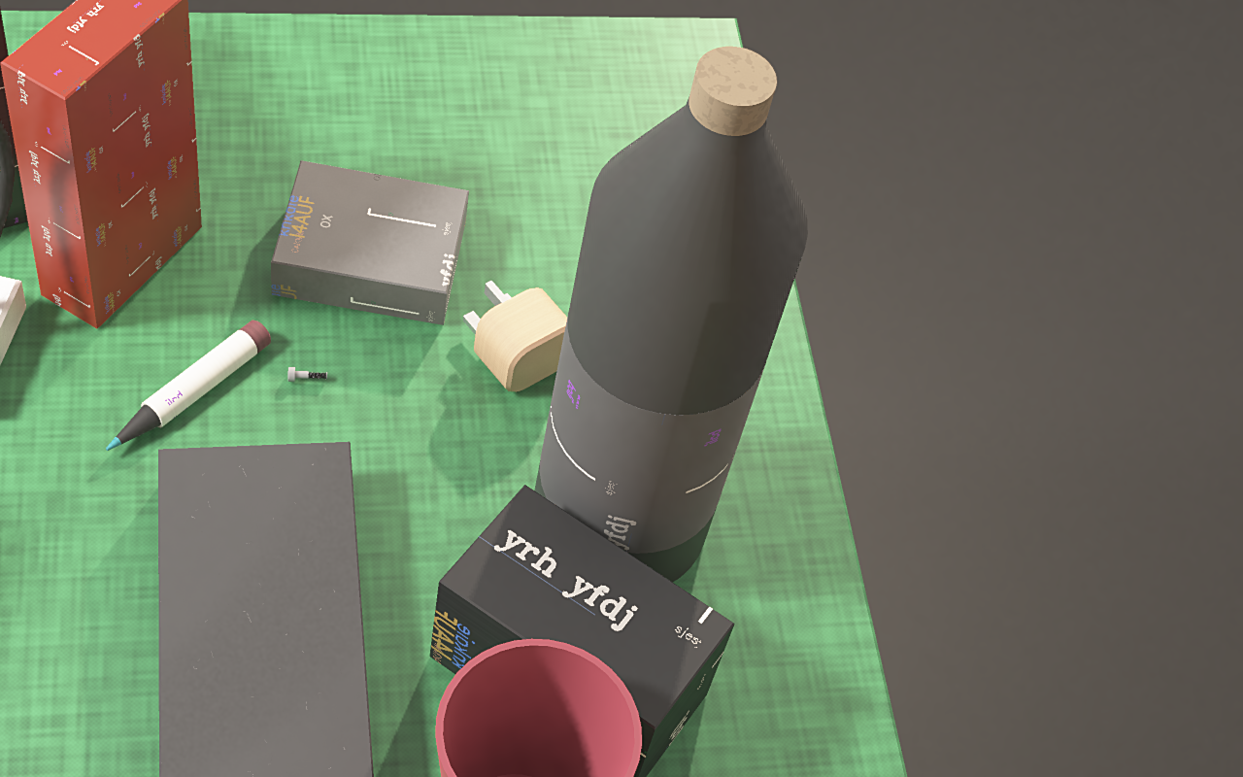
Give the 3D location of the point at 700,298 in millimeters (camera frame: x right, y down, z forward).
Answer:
(30, -35, 737)

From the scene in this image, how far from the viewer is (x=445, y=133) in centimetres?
108.1

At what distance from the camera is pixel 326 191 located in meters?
1.01

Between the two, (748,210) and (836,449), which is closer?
(748,210)

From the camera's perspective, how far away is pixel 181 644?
84.5cm

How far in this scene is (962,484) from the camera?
6.946ft

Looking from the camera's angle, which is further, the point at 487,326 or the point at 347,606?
the point at 487,326

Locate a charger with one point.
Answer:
(519, 336)

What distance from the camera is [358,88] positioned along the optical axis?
1091 mm

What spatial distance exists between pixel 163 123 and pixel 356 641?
27.0cm

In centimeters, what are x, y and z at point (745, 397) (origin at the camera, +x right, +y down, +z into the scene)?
(5.3, 0.4, 81.7)

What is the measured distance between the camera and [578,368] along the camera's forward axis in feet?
2.67

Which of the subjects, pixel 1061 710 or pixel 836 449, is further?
pixel 836 449

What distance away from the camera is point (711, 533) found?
3.125 feet

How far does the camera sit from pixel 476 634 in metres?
0.85

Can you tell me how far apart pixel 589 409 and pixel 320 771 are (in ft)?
0.63

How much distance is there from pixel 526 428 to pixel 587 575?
5.76 inches

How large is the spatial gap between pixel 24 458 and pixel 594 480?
0.28 metres
